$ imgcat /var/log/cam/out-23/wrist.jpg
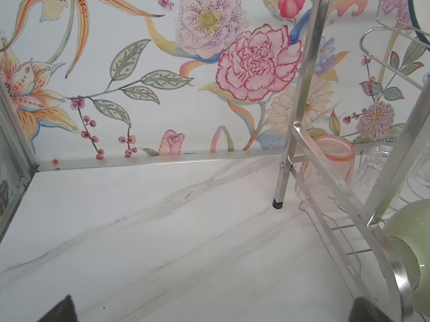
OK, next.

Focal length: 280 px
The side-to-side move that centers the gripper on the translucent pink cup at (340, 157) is 0.17 metres to the right.
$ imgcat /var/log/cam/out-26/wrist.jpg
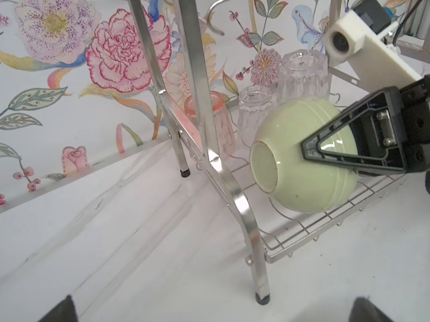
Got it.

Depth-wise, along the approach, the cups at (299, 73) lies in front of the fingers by 0.34 metres.
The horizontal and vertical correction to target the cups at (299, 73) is 0.13 metres to the right and 0.01 metres up.
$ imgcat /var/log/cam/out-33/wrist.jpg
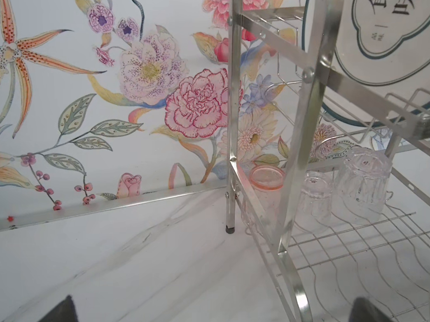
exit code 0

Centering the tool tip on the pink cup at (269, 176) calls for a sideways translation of 0.09 metres to the right.
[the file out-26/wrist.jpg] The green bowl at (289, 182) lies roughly 0.18 metres from the fingertips.
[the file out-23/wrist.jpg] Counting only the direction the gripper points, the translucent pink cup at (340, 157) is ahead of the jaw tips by 0.26 metres.
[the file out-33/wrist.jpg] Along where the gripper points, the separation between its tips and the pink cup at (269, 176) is 0.29 metres.
